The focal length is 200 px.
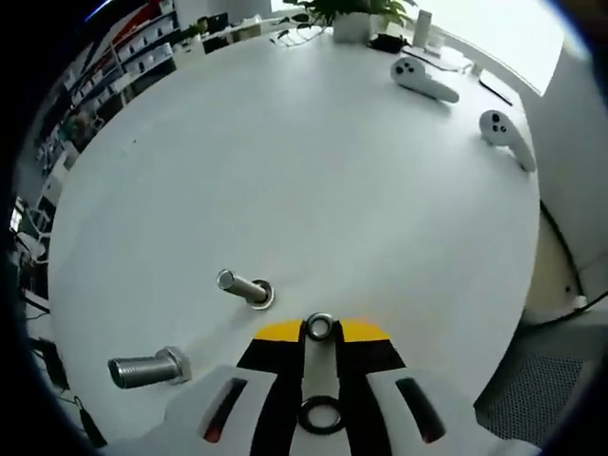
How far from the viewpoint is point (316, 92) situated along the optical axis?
0.247 m

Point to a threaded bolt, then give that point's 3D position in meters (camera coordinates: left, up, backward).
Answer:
(243, 288), at (0.035, -0.027, -0.089)

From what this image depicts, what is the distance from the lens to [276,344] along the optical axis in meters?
0.077

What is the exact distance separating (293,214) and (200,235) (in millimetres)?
82

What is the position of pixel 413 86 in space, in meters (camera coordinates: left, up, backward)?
(-0.167, 0.252, -0.252)

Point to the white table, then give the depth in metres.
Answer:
[322, 180], 0.173 metres

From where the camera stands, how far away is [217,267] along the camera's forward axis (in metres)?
0.141

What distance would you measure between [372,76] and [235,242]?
1.210ft

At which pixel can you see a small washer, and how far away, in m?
(320,328), 0.123 m

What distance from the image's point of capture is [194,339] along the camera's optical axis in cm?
11.6

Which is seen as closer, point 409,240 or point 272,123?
point 409,240

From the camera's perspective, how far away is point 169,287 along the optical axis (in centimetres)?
13.3

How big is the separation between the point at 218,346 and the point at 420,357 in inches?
5.74

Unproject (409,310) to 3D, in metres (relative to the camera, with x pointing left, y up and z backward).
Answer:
(-0.066, -0.056, -0.126)

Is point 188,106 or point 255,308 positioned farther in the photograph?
point 188,106

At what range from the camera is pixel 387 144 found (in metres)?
0.194

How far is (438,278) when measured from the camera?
13.4 cm

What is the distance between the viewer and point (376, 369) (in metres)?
0.064

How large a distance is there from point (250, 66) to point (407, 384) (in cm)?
56.0

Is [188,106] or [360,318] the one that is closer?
[360,318]
